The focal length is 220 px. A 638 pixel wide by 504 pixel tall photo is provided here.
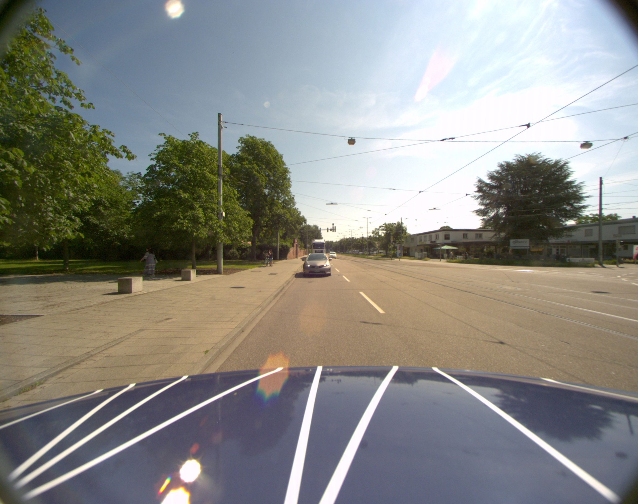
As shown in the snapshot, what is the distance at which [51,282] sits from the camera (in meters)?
10.3

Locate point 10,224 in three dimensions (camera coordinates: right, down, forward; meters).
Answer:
(-7.45, -0.73, 5.39)

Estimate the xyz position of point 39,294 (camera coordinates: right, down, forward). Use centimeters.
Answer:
(-949, 134, 757)

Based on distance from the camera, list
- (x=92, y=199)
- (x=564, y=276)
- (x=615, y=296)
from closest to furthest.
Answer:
(x=615, y=296) → (x=92, y=199) → (x=564, y=276)

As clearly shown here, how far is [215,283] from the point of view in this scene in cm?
1103

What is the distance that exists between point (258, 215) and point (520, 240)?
142 ft

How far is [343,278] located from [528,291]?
27.6ft

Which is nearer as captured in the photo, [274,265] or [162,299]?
[162,299]

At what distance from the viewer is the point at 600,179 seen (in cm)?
2977

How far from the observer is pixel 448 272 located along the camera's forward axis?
17.6 m

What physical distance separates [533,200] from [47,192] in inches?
2027

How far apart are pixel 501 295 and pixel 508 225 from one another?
41047 millimetres

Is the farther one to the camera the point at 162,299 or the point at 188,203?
the point at 188,203

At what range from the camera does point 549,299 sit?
7.90 m

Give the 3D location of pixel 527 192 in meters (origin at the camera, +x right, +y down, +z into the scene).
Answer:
(34.02, -10.20, 36.74)

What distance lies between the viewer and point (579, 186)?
34.9 meters

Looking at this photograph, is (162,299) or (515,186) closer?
(162,299)

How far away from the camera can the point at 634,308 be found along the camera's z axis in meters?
6.85

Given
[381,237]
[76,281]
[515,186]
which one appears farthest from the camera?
[381,237]

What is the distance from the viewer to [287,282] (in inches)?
459

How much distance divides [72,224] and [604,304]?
2652cm

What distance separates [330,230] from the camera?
41230mm

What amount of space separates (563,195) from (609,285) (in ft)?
104
